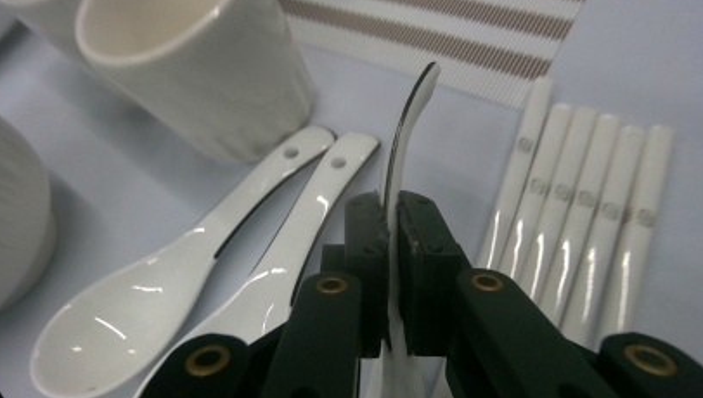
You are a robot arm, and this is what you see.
the point at (563, 352) further from lens than the point at (544, 23) Answer: No.
the point at (457, 258) further from lens than the point at (331, 182) Answer: No.
the point at (648, 18) further from lens than the point at (89, 19) Answer: Yes.
